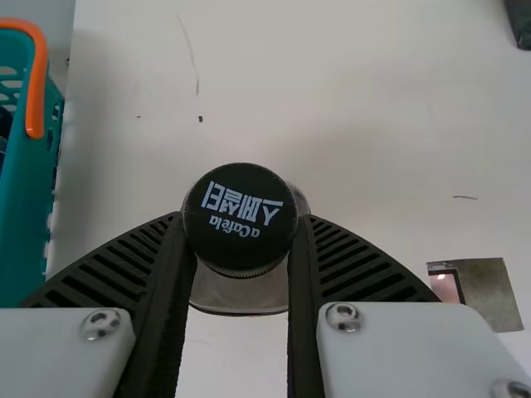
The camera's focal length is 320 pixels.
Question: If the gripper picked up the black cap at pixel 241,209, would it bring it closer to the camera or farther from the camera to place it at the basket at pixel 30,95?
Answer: farther

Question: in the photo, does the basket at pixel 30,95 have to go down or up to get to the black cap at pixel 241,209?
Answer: down

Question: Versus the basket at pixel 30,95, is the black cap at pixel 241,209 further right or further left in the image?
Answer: right

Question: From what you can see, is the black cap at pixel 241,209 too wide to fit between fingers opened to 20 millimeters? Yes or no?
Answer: yes

